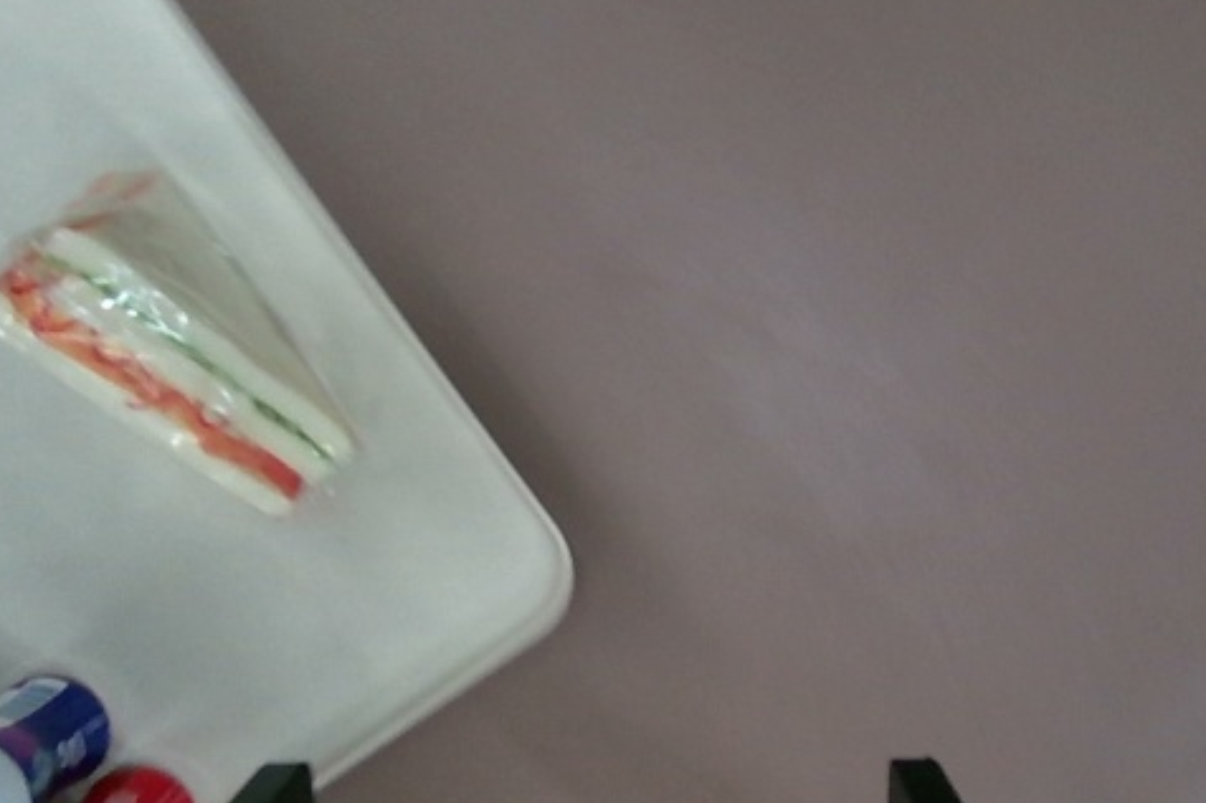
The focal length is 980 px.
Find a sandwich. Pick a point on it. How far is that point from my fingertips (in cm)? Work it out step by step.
Where the fingertips would meet: pixel (611, 770), depth ≈ 15.5 cm
Sandwich: pixel (168, 371), depth ≈ 34.7 cm
Ahead = object depth - fingertip depth = 34.7 - 15.5 = 19.2 cm
Right of the fingertips ≈ -17.0 cm
Down from the fingertips ≈ -7.6 cm
Total distance = sqrt(ahead^2 + right^2 + down^2) = sqrt(19.2^2 + (-17.0)^2 + (-7.6)^2) = 26.7 cm
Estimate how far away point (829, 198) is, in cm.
42.5
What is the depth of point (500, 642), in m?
0.43
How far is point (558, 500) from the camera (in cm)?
43.2
